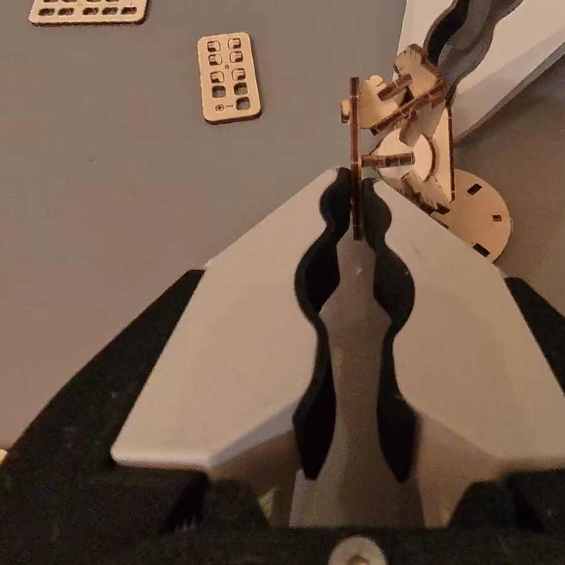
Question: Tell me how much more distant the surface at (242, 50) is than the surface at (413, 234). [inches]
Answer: Just about 5.1in.

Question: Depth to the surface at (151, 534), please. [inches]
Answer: It's about 2.5in away.

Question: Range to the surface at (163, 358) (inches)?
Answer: Roughly 3.3in.

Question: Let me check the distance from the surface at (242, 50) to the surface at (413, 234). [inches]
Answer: Somewhere around 6.7in.

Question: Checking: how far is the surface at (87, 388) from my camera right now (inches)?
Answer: 3.2in from the camera.

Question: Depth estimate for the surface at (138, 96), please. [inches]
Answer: That's 9.1in.

